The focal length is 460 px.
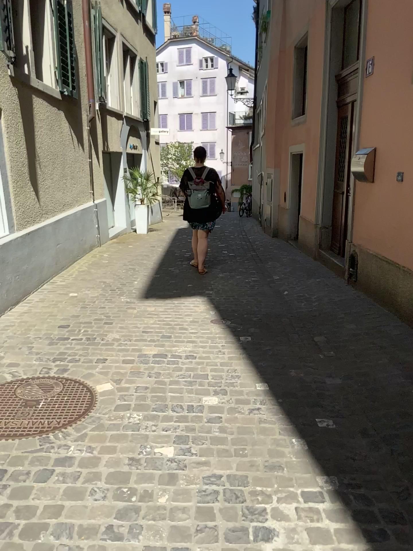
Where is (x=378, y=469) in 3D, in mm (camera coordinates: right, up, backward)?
(768, -876, -2057)

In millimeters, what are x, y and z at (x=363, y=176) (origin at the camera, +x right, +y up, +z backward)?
(1590, 991, -4668)

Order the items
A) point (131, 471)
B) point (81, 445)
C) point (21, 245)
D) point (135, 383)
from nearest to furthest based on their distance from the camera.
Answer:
point (131, 471) → point (81, 445) → point (135, 383) → point (21, 245)

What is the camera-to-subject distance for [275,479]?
1970 millimetres

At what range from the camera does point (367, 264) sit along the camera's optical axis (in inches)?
181

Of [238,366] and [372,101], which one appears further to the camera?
[372,101]

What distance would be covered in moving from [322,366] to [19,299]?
2.87m

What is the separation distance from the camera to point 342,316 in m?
4.14

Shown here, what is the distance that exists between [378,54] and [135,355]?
3.55 metres

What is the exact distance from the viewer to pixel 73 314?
13.5ft

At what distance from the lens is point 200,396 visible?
2688 mm

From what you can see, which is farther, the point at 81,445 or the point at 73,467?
the point at 81,445

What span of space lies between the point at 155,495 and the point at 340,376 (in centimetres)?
155

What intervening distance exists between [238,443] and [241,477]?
258mm

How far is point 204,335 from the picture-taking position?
3.70 m

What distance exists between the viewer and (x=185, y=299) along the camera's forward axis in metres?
4.73

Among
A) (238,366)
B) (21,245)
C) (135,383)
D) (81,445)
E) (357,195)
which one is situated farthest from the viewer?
(357,195)

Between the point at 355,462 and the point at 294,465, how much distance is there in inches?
11.1

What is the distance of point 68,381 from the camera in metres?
2.85

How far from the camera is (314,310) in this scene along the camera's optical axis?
4387 mm

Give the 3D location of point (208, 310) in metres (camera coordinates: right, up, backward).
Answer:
(0.01, -0.35, -4.39)

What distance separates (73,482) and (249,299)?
3.13 meters
